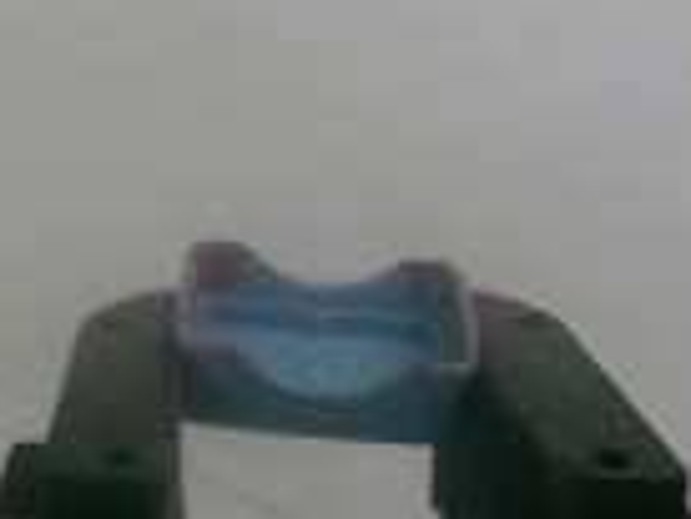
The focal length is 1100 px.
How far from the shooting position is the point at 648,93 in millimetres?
284

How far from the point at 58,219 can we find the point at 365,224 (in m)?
0.06

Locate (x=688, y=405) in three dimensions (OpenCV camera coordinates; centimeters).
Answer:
(6.2, 2.7, 20.7)

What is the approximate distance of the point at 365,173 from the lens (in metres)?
0.23

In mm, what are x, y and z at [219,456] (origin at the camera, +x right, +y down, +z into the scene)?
(-20, 30, 167)

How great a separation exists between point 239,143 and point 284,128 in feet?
0.04

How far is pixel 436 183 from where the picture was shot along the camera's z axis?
0.23 m

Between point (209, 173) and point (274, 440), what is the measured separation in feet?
0.21

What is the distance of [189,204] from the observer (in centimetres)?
20.7

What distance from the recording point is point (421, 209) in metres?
0.23

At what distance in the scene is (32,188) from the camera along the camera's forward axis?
0.20 m

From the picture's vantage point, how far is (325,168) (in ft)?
0.74

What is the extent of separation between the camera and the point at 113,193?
202 millimetres
